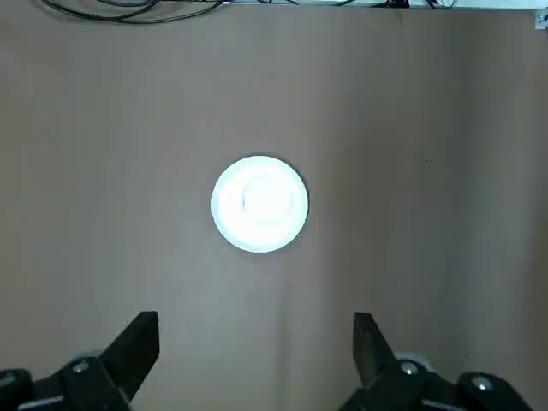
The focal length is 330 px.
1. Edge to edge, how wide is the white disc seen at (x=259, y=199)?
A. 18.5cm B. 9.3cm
A
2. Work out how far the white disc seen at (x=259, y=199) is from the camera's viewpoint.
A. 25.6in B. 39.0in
A
